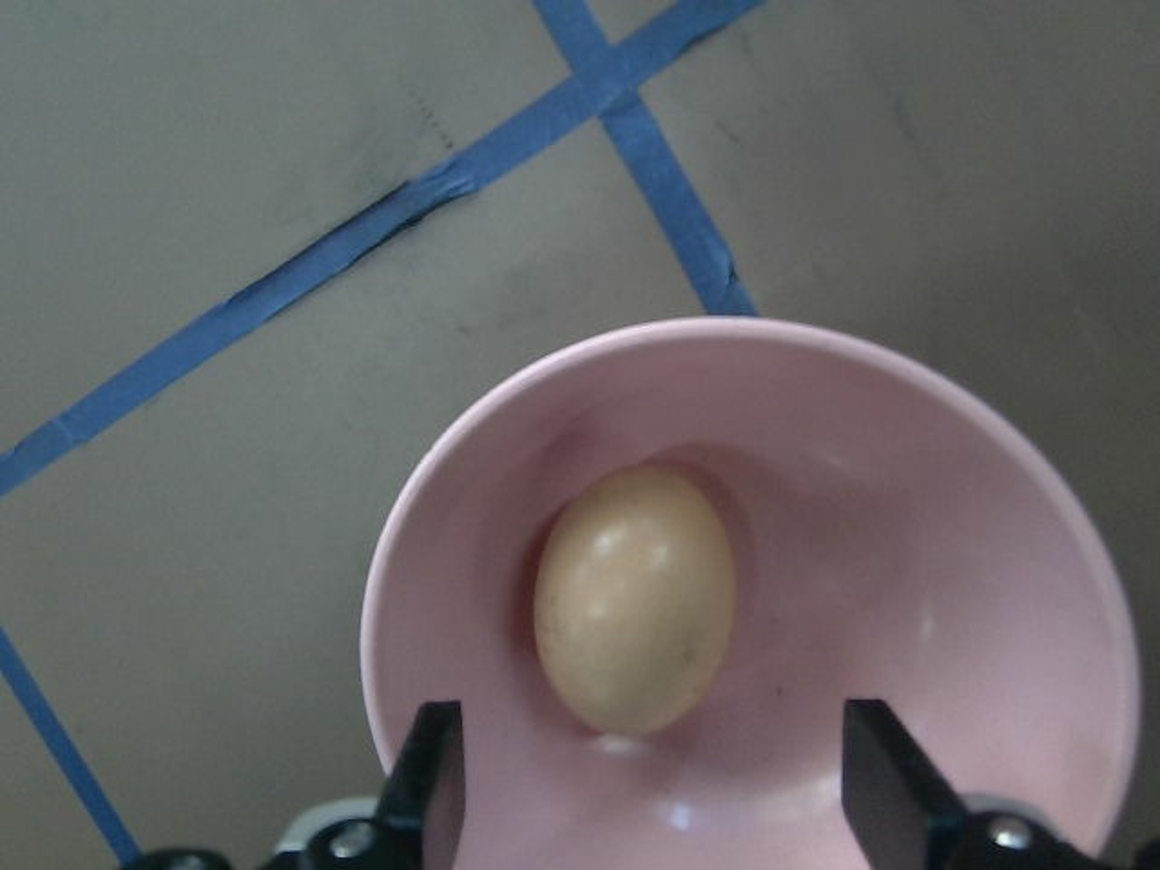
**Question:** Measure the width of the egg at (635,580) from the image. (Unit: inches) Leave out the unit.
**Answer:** 1.7

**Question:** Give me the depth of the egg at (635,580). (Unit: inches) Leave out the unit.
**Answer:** 6.7

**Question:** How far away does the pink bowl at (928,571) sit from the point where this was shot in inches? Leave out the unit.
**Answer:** 6.8

